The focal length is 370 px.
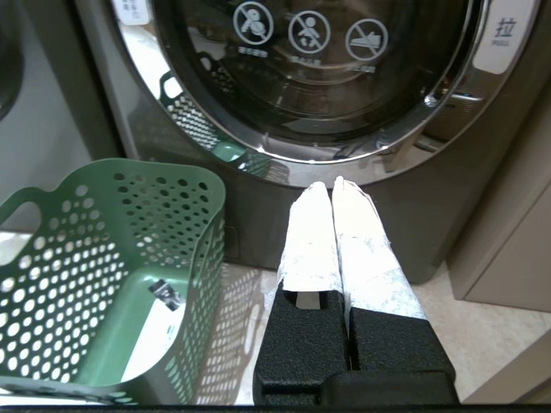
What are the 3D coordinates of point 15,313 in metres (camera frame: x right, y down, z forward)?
(-0.378, 0.156, 0.564)

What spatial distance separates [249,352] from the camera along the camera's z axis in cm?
74.8

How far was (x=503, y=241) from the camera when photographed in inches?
27.11

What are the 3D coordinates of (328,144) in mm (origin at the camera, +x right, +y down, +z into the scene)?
(87, -101, 603)

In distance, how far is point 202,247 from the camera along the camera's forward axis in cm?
57.8

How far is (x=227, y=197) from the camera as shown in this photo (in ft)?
2.427

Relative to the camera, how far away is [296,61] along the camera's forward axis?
1.689 ft

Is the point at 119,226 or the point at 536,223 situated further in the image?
the point at 119,226

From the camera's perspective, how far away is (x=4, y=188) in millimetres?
843

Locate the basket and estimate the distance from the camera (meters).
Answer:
[103, 269], 0.768 meters

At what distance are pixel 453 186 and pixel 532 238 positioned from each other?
198 mm

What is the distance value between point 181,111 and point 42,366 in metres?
0.465

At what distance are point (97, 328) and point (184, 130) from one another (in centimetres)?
43.5

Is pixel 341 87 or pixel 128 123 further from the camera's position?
pixel 128 123

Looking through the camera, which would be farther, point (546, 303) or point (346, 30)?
point (546, 303)

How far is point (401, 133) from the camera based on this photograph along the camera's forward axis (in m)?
0.549

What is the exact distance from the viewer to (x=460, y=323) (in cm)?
81.5

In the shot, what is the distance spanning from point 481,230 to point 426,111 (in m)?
0.353
